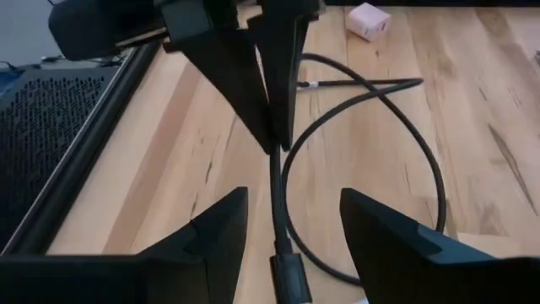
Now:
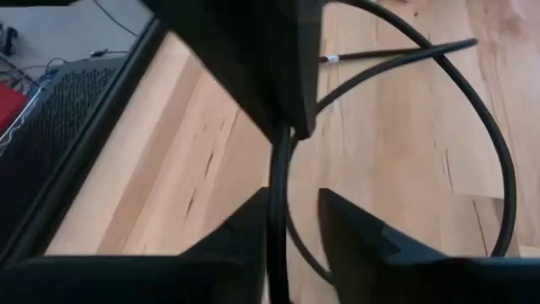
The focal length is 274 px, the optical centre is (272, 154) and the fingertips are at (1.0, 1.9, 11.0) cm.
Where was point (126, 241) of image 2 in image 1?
[134, 239]
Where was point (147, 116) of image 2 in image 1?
[143, 128]
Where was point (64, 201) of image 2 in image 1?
[65, 204]
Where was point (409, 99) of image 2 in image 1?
[376, 123]
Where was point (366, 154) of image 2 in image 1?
[344, 166]
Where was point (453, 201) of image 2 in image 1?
[411, 200]
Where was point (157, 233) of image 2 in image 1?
[162, 231]
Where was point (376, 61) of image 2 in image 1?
[349, 89]
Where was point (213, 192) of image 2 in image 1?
[215, 195]
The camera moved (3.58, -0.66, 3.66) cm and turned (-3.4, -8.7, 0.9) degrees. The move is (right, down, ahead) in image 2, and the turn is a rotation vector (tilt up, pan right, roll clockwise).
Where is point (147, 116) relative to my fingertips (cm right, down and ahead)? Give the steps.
Match in image 1: (143, 128)
Lens distortion: small
Without the rotation = (143, 128) rotated by (3.4, 8.7, -0.9) degrees = (190, 115)
Disparity in x = 190 - 147 = 43 px
Pixels from centre = 190 - 272 = -82 px
Depth = (focal length * move right - pixels from centre * move ahead) / disparity = (274 * 3.58 - (-82) * 3.66) / 43 = (980.92 - (-300.12)) / 43 = 1281.04 / 43 = 29.8 cm
Right of the camera = (x - centre x) * depth / focal length = (147 - 272) * 29.8 / 274 = -13.6 cm
Down from the camera = (y - centre y) * depth / focal length = (116 - 154) * 29.8 / 274 = -4.1 cm
From the fingertips = (right, down, depth) - fingertips = (-13.6, -4.1, 29.8) - (1.0, 1.9, 11.0) = (-14.6, -6.0, 18.8) cm
If I closed now, would that point be between the fingertips? no
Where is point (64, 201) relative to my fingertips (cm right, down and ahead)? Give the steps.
Match in image 1: (65, 204)
Lens distortion: small
Without the rotation = (65, 204) rotated by (3.4, 8.7, -0.9) degrees = (126, 186)
Disparity in x = 126 - 64 = 62 px
Pixels from centre = 126 - 272 = -146 px
Depth = (focal length * move right - pixels from centre * move ahead) / disparity = (274 * 3.58 - (-146) * 3.66) / 62 = (980.92 - (-534.36)) / 62 = 1515.28 / 62 = 24.4 cm
Right of the camera ~ -18.7 cm
Down from the camera ~ 4.2 cm
From the fingertips = (right, down, depth) - fingertips = (-18.7, 4.2, 24.4) - (1.0, 1.9, 11.0) = (-19.7, 2.3, 13.4) cm
If I closed now, would that point be between the fingertips? no
